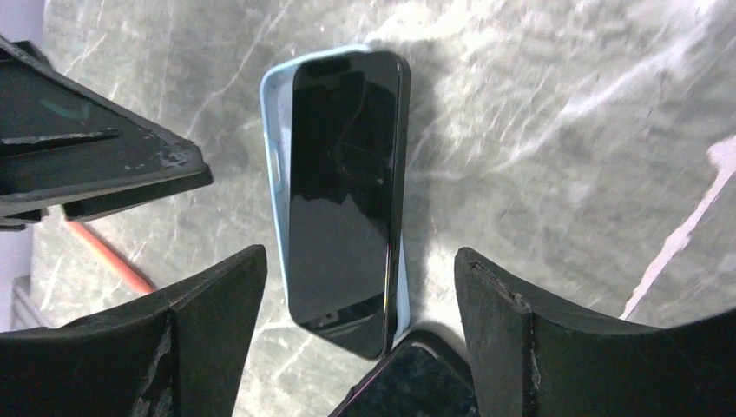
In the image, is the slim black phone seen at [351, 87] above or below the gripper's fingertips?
In the image, the slim black phone seen at [351, 87] is above the gripper's fingertips.
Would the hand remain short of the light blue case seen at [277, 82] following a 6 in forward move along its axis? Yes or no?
no
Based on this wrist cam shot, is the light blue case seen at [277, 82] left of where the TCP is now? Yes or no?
yes
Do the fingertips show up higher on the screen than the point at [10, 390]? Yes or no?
Yes.
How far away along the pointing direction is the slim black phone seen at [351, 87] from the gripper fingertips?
The slim black phone seen at [351, 87] is 3.1 in ahead.
